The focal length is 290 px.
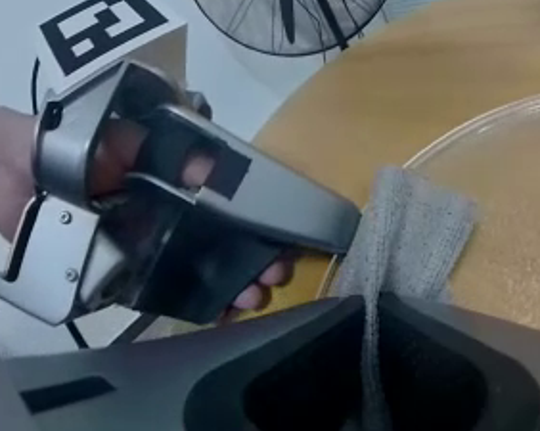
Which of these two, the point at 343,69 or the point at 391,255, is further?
the point at 343,69

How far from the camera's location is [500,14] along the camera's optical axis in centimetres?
23.1

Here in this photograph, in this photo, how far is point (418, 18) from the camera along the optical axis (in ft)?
1.254

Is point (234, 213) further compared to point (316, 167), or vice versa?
point (316, 167)

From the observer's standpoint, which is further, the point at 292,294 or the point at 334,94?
the point at 334,94

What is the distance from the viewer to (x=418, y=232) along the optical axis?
0.116m

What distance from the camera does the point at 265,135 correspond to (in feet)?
1.143

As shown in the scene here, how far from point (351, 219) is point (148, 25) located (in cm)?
13.0

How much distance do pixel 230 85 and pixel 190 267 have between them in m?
1.148

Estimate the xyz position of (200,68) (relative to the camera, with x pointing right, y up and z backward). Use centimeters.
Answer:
(-30.6, 56.5, -110.1)

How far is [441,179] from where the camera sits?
13.9 cm

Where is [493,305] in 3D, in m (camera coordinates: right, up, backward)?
(0.081, -0.039, -0.089)

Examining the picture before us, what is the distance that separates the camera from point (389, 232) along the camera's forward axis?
11.4 centimetres

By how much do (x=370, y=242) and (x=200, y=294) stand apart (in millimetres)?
98

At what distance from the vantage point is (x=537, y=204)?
9.4 cm

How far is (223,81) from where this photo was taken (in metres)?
1.145

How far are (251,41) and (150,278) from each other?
3.235ft

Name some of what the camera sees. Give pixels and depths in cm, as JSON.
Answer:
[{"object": "grey cloth", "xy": [408, 230], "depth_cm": 11.6}]
